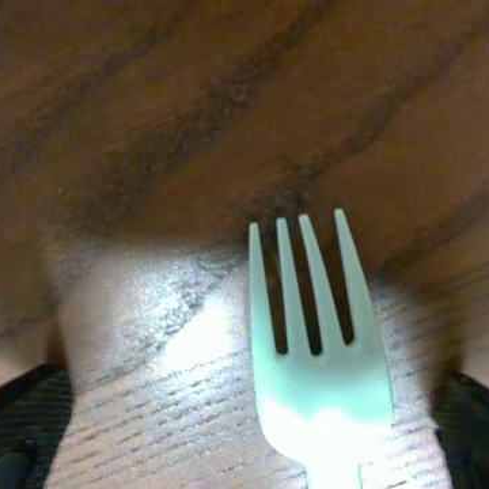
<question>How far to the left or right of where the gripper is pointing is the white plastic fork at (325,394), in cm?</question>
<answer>1.4 cm to the right</answer>
